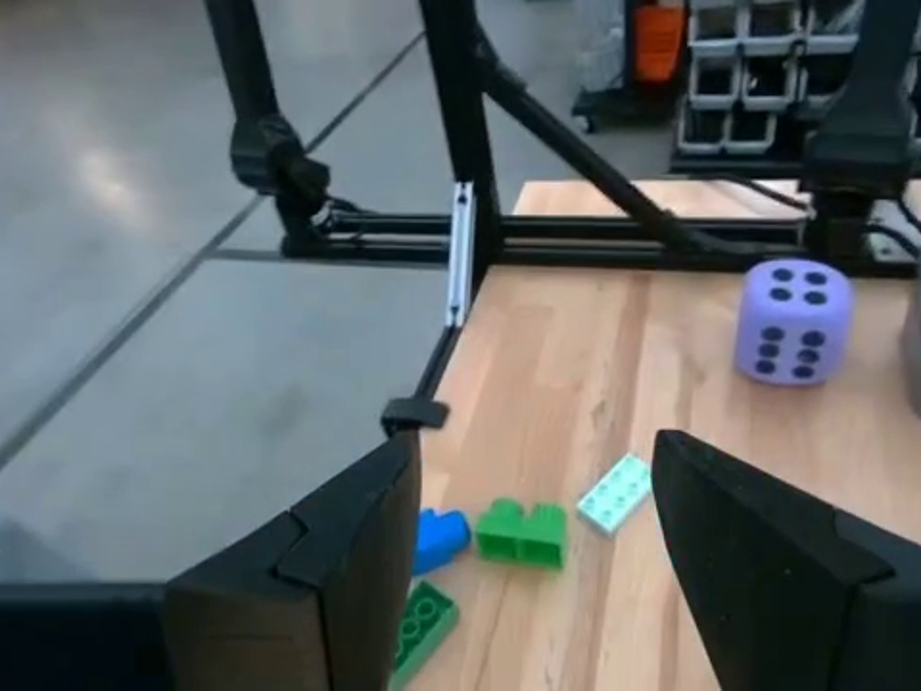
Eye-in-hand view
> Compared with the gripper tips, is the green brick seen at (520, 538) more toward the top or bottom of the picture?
bottom
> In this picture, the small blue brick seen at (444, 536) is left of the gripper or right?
left
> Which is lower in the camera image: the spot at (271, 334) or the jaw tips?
the jaw tips
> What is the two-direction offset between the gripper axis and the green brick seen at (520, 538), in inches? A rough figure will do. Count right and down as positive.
(1, 9)
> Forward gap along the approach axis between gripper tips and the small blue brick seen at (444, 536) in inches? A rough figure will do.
11
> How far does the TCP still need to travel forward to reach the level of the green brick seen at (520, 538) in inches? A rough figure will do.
10
